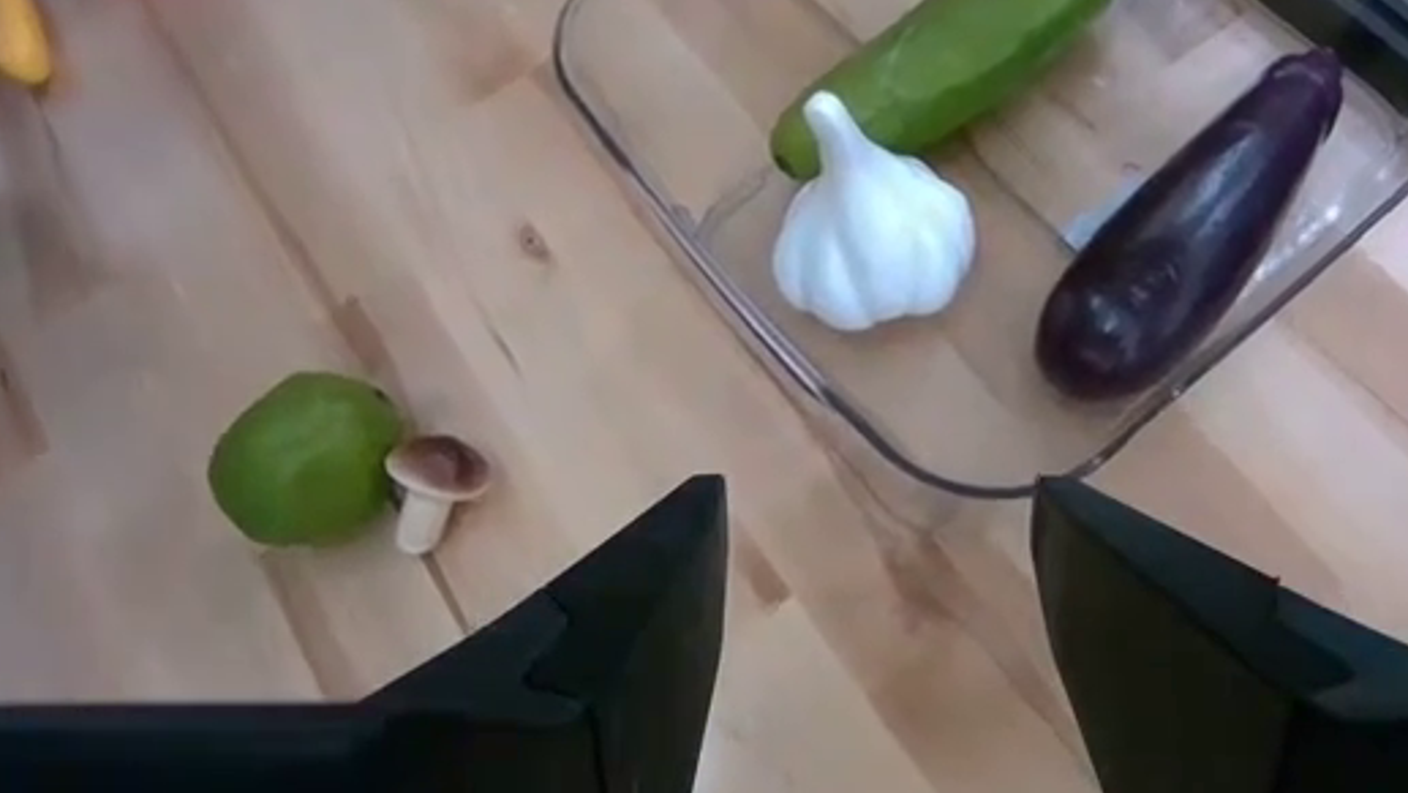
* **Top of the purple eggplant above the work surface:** 39 millimetres
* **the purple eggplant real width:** 42 millimetres
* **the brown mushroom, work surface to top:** 23 millimetres
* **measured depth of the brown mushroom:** 261 millimetres
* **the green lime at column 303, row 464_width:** 47 millimetres
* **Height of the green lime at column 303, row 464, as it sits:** 39 millimetres
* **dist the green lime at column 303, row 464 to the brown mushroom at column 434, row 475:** 35 millimetres
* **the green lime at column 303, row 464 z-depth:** 248 millimetres
